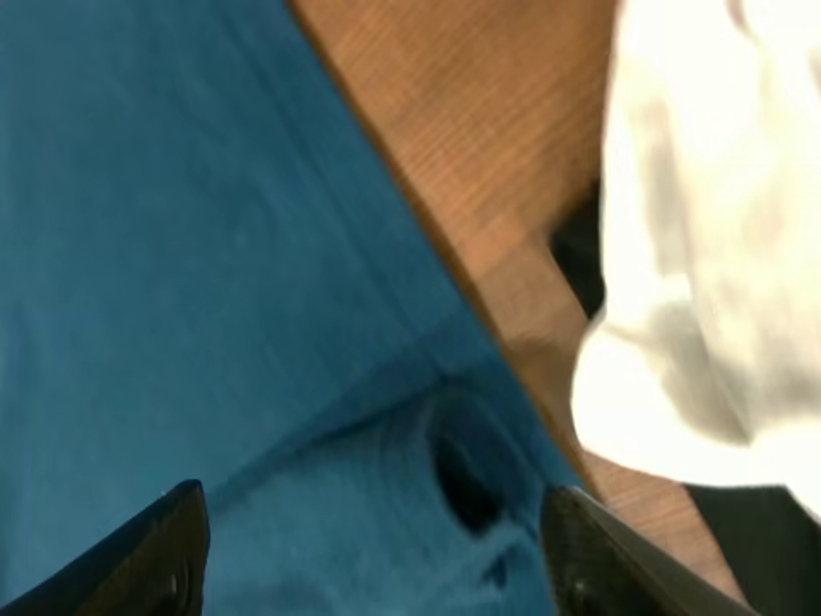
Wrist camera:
Operator: Is the blue cloth near <158, 308> to the gripper's left or to its right?
Robot: left
Operator: What forward advance puts the fingertips level with the white garment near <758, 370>? (in mm) No need to be exact. Number only.
Robot: 13
Operator: Along the approach direction, how far is the blue cloth near <158, 308> past the fingertips? (in mm) No need to be exact. Number only.
Robot: 121
